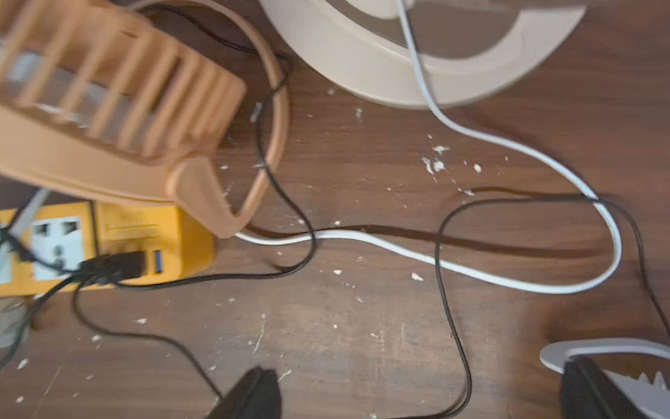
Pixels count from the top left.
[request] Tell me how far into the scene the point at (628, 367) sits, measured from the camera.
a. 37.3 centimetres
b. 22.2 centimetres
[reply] b. 22.2 centimetres
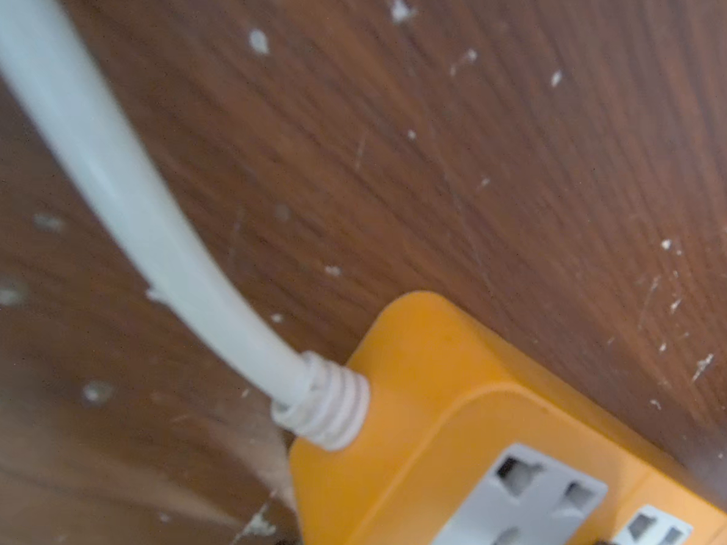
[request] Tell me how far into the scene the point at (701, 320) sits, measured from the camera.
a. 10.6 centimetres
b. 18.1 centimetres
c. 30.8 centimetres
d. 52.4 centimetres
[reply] a. 10.6 centimetres
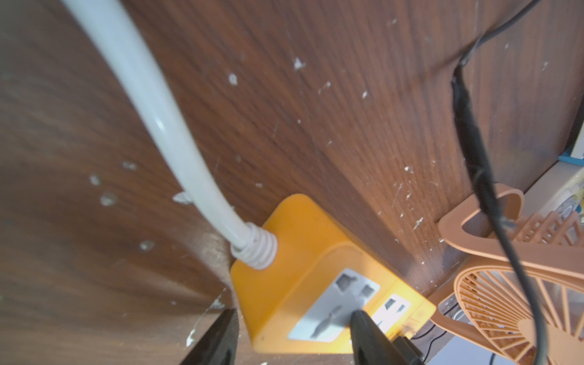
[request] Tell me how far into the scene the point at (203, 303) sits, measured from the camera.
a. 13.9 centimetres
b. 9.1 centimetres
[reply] b. 9.1 centimetres
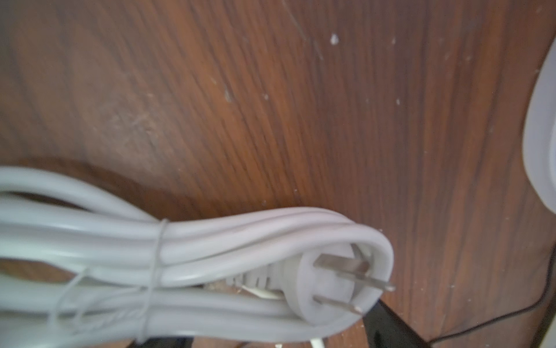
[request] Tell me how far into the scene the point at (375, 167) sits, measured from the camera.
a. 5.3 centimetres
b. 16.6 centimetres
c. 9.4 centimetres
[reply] c. 9.4 centimetres
